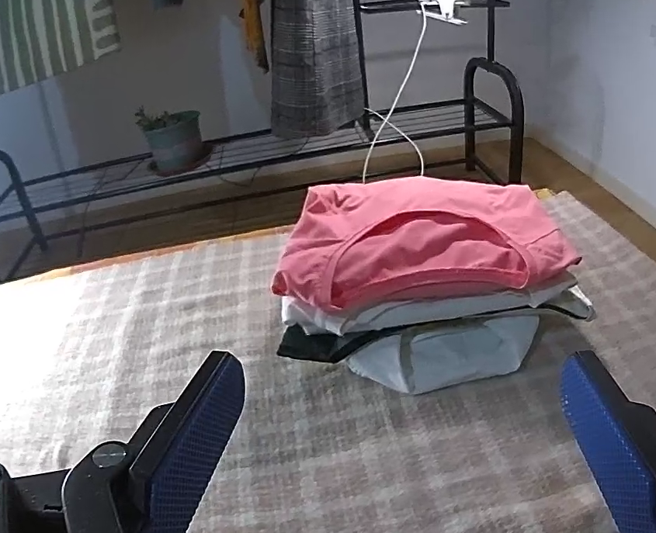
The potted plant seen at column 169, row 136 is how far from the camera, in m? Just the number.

1.055

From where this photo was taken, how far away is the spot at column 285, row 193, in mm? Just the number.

1399

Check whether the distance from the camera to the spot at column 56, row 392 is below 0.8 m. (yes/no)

Yes

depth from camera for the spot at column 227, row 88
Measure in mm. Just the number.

1424

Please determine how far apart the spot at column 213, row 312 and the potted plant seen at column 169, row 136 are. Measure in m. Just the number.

0.704

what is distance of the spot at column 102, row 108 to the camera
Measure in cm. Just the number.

139.2

